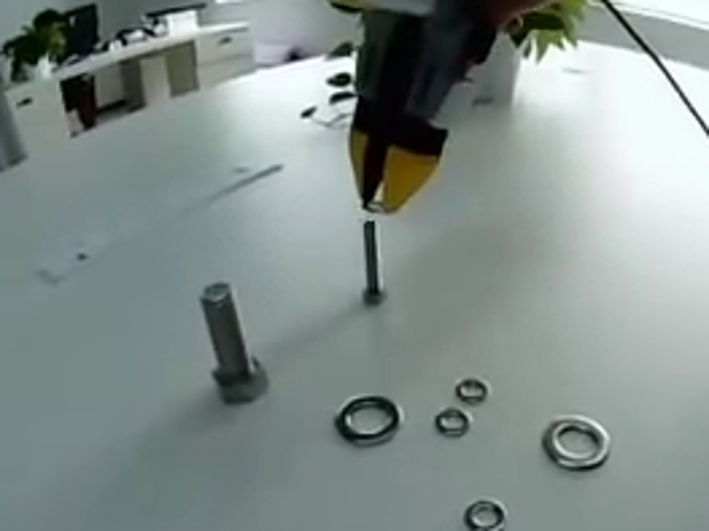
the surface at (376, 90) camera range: 13.5 inches.
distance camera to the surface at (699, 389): 11.6 inches.
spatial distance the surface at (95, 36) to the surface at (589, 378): 124.2 inches.
